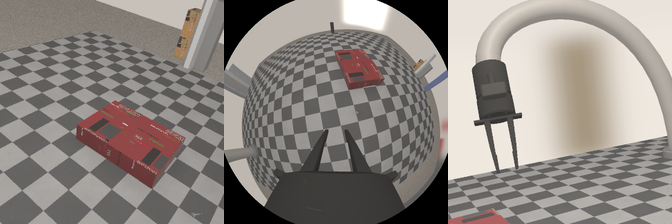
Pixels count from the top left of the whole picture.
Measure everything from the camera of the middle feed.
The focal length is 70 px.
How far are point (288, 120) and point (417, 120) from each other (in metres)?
0.542

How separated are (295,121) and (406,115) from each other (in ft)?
1.368

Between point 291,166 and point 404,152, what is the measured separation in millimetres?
437

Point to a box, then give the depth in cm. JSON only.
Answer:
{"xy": [358, 68], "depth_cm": 20.6}

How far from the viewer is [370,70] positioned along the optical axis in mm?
204

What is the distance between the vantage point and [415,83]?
23.2 cm

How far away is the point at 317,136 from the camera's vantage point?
20.6cm

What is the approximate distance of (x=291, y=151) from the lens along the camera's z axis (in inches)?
7.77

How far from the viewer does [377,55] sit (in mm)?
278

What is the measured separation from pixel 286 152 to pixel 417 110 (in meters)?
0.592

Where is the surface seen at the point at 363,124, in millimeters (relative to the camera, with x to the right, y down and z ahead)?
(80, 36, 207)

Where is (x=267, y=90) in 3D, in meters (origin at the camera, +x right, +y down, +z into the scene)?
(-0.364, -0.112, 0.265)

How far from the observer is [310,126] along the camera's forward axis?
0.214 meters

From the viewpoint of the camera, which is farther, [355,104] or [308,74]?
[308,74]

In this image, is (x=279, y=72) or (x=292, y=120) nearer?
(x=292, y=120)

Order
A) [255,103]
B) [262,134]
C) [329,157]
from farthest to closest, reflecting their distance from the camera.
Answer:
[255,103], [262,134], [329,157]

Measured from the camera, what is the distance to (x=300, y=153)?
19.5 centimetres

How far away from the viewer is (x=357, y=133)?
0.664 ft
